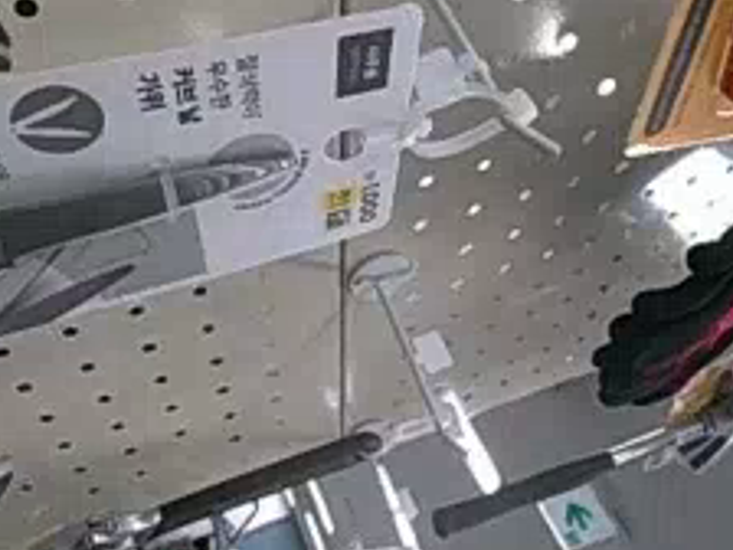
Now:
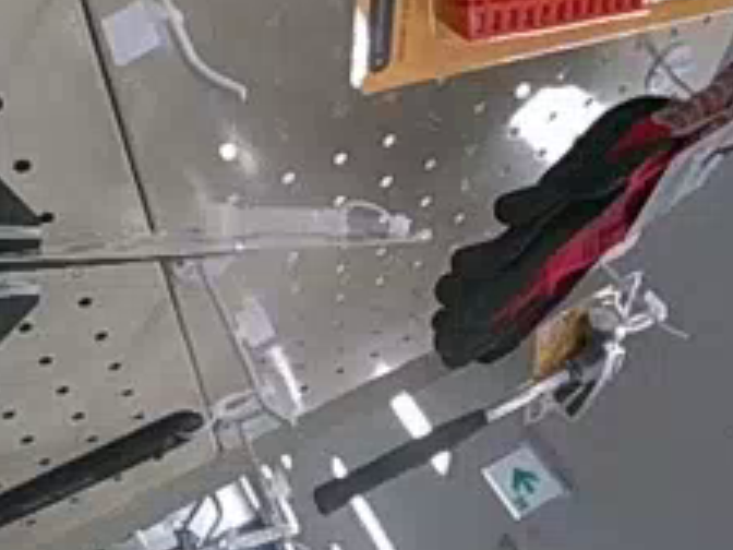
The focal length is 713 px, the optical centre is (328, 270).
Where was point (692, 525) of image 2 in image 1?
out of view
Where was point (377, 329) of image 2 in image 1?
[513, 358]
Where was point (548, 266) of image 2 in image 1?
[721, 318]
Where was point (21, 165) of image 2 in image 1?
hidden
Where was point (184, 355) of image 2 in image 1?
[336, 368]
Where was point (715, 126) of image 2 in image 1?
out of view
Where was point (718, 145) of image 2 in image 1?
out of view
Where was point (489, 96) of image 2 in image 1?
hidden
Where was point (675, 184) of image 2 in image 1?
out of view
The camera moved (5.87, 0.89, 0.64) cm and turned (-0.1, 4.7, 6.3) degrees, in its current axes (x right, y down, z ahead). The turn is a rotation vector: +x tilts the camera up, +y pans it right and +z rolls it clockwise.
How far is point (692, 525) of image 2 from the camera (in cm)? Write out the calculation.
Same point in image 1: out of view, so can't triangulate
Depth by eye ≈ 183.9 cm
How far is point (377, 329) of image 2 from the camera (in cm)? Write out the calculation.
Same point in image 1: (513, 358)
Lens distortion: small
Corrected for the turn = (513, 358) rotated by (0.1, -4.7, -6.3) degrees = (460, 338)
Disparity in x = 460 − 377 = 83 px
Pixels from centre = 460 − 328 = 132 px
Depth = (focal length × move right − pixels from centre × move ahead) / disparity = (713 × 5.87 − 132 × 0.64) / 83 = (4185.31 − 84.48) / 83 = 4100.83 / 83 = 49.4 cm
